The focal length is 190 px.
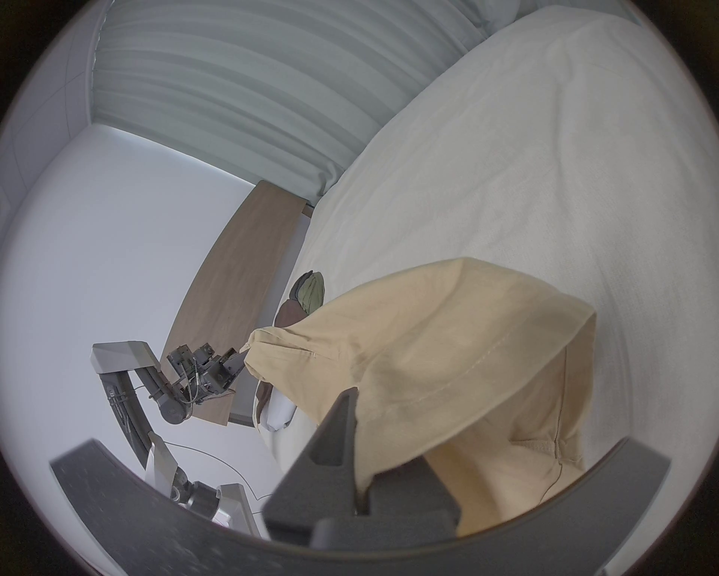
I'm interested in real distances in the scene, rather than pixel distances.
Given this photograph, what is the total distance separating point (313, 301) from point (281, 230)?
2.859 ft

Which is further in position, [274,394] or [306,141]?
[306,141]

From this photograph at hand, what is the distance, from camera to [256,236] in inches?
42.69

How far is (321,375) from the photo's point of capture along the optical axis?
0.786 feet

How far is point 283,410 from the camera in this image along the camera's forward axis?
411 mm

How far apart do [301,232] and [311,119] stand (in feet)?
2.392

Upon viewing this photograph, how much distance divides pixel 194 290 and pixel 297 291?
2.206 ft

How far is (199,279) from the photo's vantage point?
834 mm

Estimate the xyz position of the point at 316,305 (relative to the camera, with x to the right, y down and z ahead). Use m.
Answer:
(-0.117, 0.047, 0.521)

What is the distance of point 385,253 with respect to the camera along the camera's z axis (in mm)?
350

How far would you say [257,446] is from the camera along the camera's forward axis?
0.710m

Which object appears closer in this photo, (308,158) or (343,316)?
(343,316)

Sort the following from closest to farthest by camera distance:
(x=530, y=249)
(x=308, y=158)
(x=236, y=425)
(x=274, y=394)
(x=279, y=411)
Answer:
(x=530, y=249) → (x=279, y=411) → (x=274, y=394) → (x=236, y=425) → (x=308, y=158)

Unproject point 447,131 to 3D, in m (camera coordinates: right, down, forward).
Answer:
(0.193, -0.343, 0.329)

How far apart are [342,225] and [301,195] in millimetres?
867

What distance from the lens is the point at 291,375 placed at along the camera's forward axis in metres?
0.246

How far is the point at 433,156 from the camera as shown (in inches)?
13.34

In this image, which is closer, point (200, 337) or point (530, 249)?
point (530, 249)

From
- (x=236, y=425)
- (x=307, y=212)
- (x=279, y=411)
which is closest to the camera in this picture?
(x=279, y=411)

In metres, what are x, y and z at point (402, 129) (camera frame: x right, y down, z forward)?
(0.161, -0.598, 0.594)

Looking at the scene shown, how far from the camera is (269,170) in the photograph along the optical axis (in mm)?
1127

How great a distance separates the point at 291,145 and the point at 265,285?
0.884 metres

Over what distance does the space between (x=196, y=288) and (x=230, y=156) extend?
0.923 meters
